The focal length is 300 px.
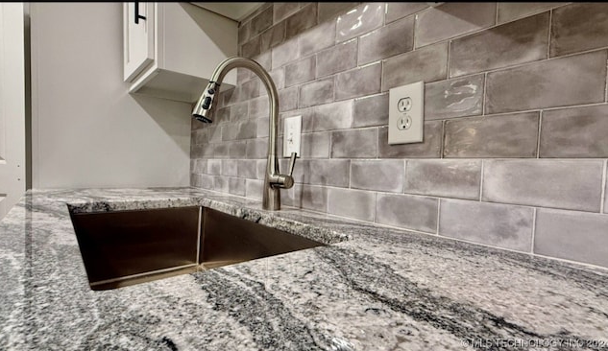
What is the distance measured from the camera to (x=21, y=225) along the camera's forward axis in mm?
551

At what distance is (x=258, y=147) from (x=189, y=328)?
0.88m

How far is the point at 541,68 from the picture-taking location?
46cm

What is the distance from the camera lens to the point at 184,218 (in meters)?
1.01

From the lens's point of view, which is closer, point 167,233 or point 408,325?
point 408,325

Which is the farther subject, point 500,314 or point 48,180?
point 48,180

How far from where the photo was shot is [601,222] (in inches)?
16.2

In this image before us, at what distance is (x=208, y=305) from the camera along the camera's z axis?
262 mm

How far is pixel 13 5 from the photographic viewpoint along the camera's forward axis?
52.9 inches

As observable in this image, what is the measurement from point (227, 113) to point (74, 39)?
0.74 metres

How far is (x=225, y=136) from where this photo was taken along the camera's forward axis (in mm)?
1281

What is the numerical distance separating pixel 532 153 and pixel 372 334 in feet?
1.37

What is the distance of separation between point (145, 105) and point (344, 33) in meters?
1.12

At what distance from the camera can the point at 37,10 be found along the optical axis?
4.01 ft

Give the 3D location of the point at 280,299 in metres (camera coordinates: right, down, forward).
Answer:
(-0.02, 0.11, 0.28)

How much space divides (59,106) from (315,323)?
1.53m

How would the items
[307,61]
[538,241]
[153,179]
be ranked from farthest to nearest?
1. [153,179]
2. [307,61]
3. [538,241]

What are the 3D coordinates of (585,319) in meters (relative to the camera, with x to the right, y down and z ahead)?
(0.25, 0.13, 0.27)

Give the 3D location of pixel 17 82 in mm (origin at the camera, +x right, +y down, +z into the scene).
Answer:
(-1172, -379, 1243)

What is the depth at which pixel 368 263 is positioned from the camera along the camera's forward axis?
1.31 ft

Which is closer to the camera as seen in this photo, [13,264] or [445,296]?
[445,296]

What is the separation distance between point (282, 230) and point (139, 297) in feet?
1.44

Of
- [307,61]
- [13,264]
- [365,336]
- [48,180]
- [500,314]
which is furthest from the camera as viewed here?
[48,180]
